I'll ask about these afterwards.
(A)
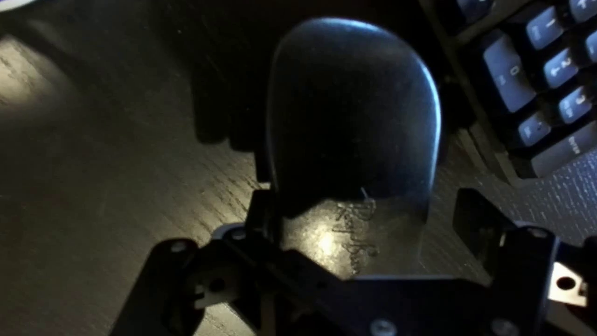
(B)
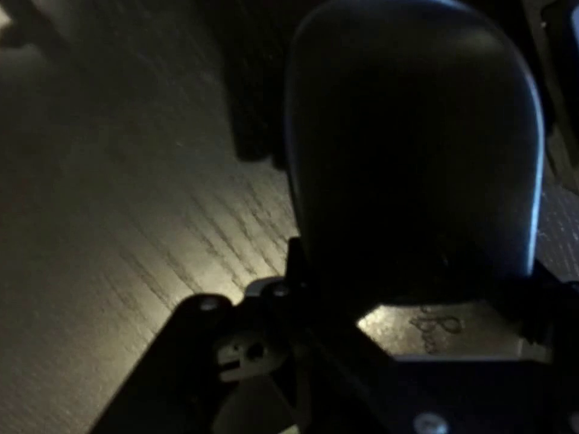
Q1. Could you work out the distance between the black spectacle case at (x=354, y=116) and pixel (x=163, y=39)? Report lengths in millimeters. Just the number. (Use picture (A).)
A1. 93

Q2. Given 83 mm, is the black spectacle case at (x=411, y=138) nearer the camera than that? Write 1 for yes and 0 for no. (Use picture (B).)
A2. 0

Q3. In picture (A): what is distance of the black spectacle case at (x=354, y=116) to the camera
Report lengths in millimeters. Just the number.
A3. 133

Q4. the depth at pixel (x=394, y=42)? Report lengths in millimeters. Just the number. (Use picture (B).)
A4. 112

